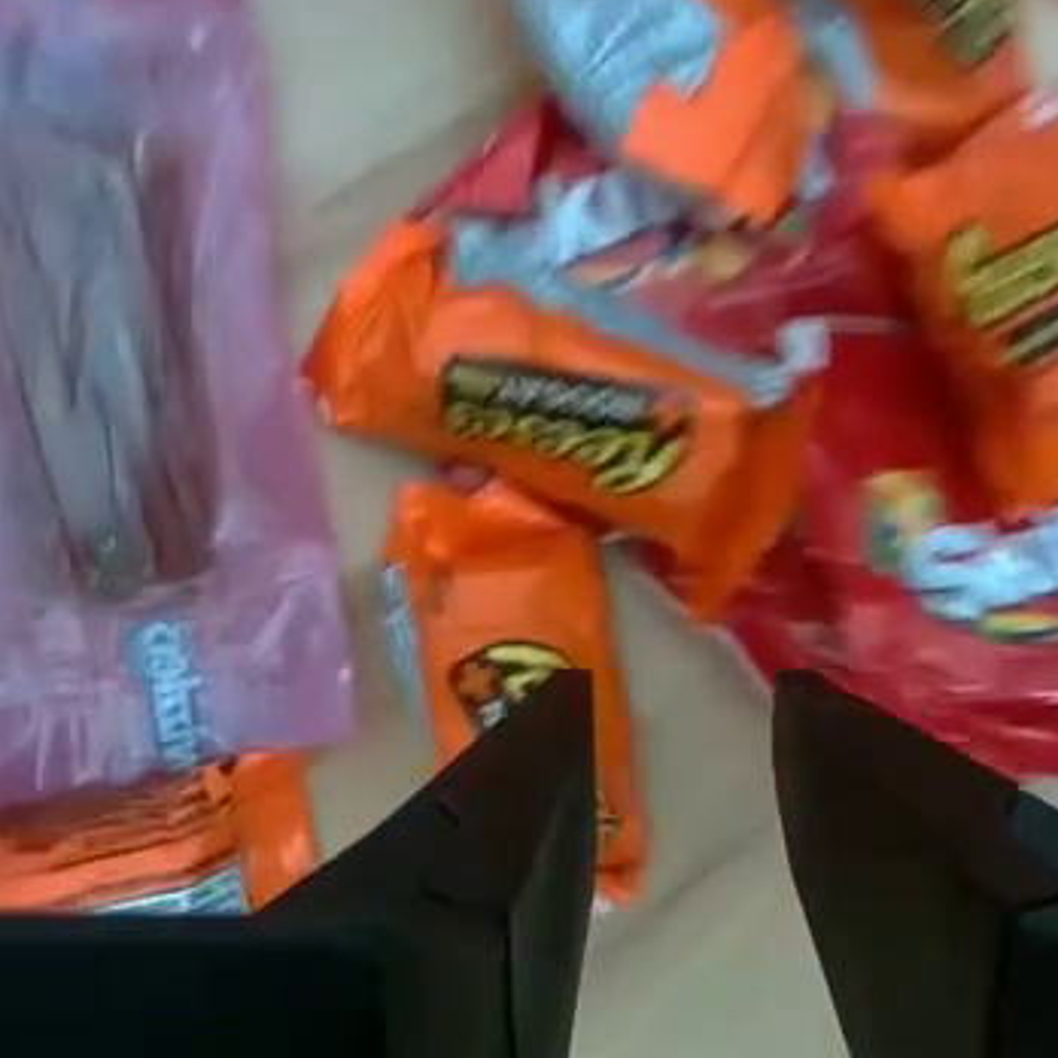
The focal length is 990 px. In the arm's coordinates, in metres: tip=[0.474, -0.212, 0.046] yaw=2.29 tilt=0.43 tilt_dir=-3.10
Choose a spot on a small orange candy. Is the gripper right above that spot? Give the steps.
Small orange candy: pixel (506, 673)
Going straight down, the gripper lands at: (596, 672)
Gap right in the picture ≈ -0.014 m
Gap up in the picture ≈ 0.001 m
Picture right, in the arm's axes = (cos(yaw), sin(yaw)) = (cos(2.29), sin(2.29)) = (-0.659, 0.752)
Picture up, in the arm's axes = (-sin(yaw), cos(yaw)) = (-0.752, -0.659)
Move = gap right × picture right + gap up × picture up = -0.014 × (-0.659, 0.752) + 0.001 × (-0.752, -0.659) = (0.008, -0.011) m
New position = tip + move = (0.474, -0.212) + (0.008, -0.011) = (0.482, -0.223) m
Distance to move = √(0.008² + (-0.011)²) = 0.014 m
Lined up (within 0.02 m)? 0.014 < 0.02, so yes
